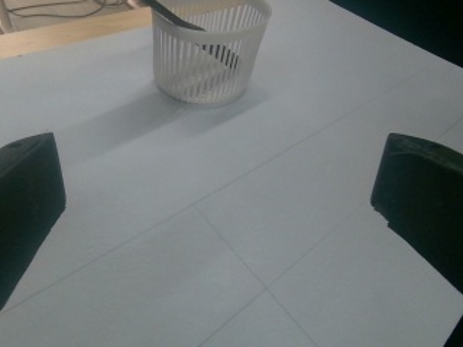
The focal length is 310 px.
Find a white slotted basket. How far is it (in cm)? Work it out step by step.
Position in the image: (210, 55)
Endpoints: (154, 52), (258, 52)
Size in pixels = 258 - 154 = 104 px
Real size ~ 11.5 cm
Distance = focal length * real size / size in pixels = 310 * 11.5 / 104 = 34.3 cm
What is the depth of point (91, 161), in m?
0.296
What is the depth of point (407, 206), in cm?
7.6
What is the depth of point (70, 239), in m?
0.242
